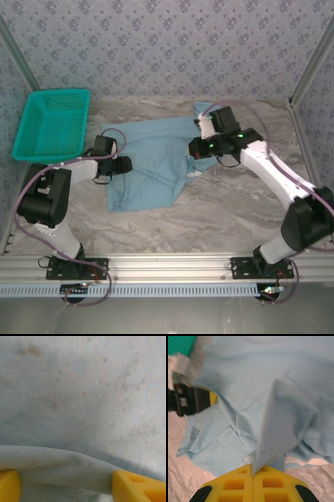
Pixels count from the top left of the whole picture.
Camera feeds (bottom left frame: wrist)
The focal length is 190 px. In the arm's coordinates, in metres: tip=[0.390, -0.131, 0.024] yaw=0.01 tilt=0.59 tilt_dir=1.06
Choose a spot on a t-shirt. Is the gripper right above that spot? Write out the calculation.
T-shirt: at (64, 368)
Going straight down, the gripper lands at: (64, 480)
Gap right in the picture ~ 0.003 m
Gap up in the picture ~ 0.059 m
Picture right, in the arm's axes = (cos(yaw), sin(yaw)) = (cos(0.01), sin(0.01)) = (1.000, 0.010)
Picture up, in the arm's axes = (-sin(yaw), cos(yaw)) = (-0.010, 1.000)
Move = gap right * picture right + gap up * picture up = 0.003 * (1.000, 0.010) + 0.059 * (-0.010, 1.000) = (0.002, 0.059) m
Goal = tip + move = (0.390, -0.131) + (0.002, 0.059) = (0.392, -0.072) m
Distance to move = sqrt(0.002**2 + 0.059**2) = 0.059 m
Lined up (within 0.02 m)? 0.059 >= 0.02, so no
